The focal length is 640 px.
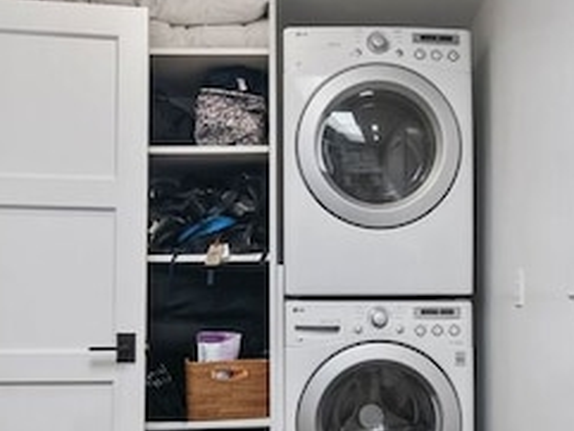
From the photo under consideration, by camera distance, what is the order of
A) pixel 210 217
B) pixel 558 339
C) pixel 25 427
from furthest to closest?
pixel 210 217 > pixel 25 427 > pixel 558 339

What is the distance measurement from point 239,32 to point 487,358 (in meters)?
1.61

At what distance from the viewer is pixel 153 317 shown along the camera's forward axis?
9.25ft

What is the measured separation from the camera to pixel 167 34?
2683 millimetres

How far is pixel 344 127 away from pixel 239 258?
0.64 m

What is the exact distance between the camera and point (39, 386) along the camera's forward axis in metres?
2.24

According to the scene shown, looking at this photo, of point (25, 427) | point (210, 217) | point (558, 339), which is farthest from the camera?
point (210, 217)

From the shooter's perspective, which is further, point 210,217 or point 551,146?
point 210,217

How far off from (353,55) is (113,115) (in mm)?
879

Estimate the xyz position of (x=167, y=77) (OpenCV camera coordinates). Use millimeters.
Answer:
(-480, -558, 2875)

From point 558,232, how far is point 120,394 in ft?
5.06

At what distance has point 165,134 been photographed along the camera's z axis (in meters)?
2.73

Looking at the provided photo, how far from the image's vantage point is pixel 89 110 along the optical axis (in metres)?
2.37

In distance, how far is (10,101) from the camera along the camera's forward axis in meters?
2.36

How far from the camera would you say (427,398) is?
7.51 feet

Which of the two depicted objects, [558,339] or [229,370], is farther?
[229,370]

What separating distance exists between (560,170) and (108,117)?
1.52m

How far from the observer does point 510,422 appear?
80.0 inches

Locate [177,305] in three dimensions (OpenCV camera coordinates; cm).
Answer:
(-46, 41, 283)

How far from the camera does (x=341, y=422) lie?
234 cm

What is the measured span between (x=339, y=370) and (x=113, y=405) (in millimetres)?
796

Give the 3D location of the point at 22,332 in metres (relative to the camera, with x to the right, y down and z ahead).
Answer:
(-0.88, 0.41, 2.26)

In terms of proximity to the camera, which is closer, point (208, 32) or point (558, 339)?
point (558, 339)
